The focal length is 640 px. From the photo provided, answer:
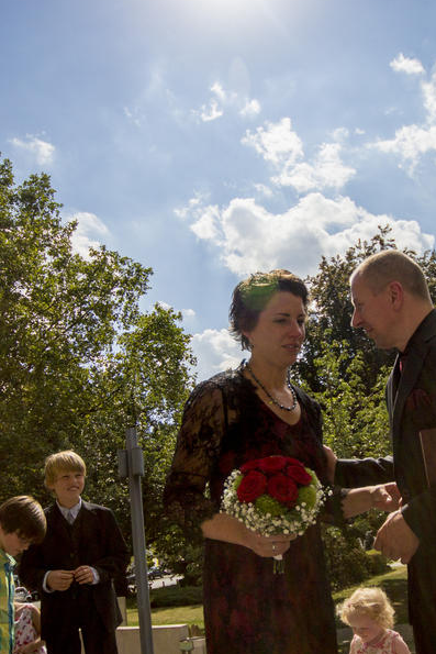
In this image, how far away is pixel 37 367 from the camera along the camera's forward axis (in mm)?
20171

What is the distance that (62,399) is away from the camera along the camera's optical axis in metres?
19.4

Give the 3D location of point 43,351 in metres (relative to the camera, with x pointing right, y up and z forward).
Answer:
(-5.38, -0.79, 20.36)

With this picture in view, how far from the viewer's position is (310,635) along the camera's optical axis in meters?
2.60

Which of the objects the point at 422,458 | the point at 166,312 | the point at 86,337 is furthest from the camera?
the point at 166,312

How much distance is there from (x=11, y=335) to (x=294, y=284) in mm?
18409

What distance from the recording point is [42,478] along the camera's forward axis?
18.0m

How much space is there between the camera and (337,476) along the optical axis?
3.22 metres

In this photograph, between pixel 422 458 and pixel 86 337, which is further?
pixel 86 337

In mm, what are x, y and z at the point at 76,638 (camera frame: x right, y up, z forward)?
(-1133, -2491, 5070)

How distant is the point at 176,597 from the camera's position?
23175 mm

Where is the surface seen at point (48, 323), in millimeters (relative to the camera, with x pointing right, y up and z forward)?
(-5567, 62, 21817)

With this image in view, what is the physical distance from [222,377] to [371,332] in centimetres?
74

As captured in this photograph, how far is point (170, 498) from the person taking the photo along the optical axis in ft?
9.27

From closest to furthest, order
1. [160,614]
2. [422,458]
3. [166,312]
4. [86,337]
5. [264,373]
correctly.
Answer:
[422,458] < [264,373] < [160,614] < [86,337] < [166,312]

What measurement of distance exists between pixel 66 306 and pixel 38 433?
503 centimetres

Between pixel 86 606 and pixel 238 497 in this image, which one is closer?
pixel 238 497

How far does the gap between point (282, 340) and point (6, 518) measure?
8.74 ft

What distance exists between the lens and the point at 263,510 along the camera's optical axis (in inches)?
93.5

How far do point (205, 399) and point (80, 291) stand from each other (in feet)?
64.9

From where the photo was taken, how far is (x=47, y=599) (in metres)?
5.08

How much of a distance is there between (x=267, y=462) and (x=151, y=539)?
23.7 m

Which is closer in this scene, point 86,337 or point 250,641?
point 250,641
